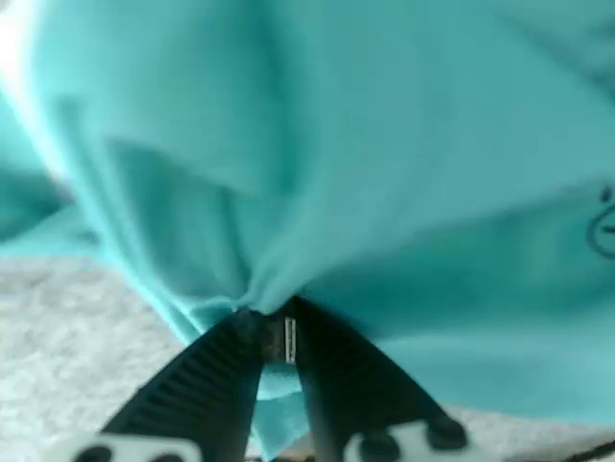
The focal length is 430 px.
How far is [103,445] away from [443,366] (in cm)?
10.6

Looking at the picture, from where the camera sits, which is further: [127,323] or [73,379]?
[73,379]

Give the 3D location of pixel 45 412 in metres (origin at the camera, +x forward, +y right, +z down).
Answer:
(0.190, -0.114, 0.079)

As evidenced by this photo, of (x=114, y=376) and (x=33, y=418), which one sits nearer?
(x=114, y=376)

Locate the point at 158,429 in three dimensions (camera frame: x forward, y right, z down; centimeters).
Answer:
(8.2, -2.8, 3.7)

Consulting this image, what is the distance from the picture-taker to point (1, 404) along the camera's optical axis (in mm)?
184

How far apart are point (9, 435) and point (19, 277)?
0.465 feet

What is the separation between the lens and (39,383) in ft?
0.555

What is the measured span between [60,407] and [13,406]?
0.065 feet

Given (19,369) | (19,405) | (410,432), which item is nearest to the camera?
(410,432)

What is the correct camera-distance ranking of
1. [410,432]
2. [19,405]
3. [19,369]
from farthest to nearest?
1. [19,405]
2. [19,369]
3. [410,432]

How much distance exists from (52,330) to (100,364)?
2.4cm

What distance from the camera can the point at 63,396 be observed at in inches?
6.99

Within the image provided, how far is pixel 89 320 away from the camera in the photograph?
0.138 metres

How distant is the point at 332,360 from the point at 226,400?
0.025 metres

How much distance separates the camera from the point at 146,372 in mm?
163

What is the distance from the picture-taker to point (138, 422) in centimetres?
8.3

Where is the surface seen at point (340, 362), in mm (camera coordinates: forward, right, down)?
(98, 8, 29)

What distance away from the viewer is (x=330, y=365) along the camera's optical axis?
97 mm

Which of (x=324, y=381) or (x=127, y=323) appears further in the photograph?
(x=127, y=323)

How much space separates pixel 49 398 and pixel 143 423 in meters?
0.127

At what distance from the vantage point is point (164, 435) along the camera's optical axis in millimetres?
81

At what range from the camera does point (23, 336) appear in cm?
14.4
